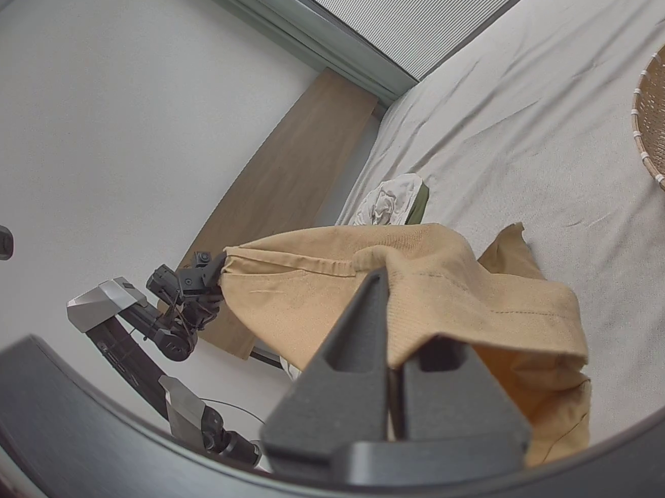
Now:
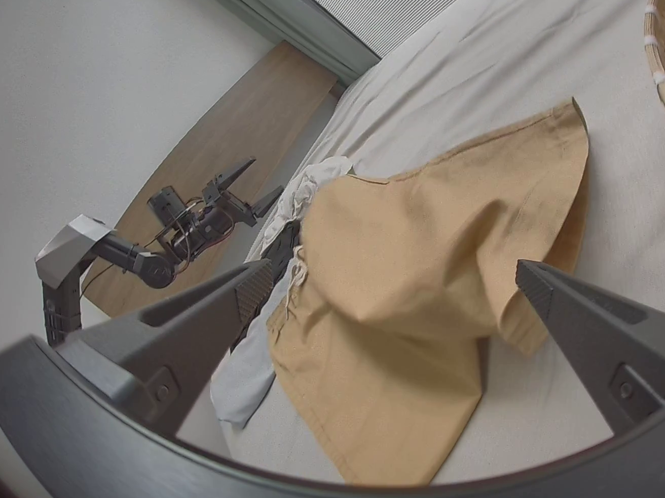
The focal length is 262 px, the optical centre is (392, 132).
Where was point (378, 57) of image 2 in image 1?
[415, 80]
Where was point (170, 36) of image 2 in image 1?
[222, 68]
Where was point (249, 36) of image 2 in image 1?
[294, 65]
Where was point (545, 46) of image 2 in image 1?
[574, 89]
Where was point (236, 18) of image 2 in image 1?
[280, 49]
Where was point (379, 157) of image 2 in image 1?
[448, 172]
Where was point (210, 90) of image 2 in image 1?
[266, 117]
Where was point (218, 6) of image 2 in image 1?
[262, 38]
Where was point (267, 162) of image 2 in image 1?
[326, 180]
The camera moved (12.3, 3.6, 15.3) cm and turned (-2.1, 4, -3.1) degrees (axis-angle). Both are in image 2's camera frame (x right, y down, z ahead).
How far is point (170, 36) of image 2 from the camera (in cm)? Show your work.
Match in image 1: (222, 68)
Lens distortion: too large to triangulate
Estimated depth ≈ 102.4 cm
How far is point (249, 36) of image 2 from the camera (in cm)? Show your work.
Match in image 1: (294, 65)
Lens distortion: too large to triangulate
Estimated depth ≈ 132.3 cm
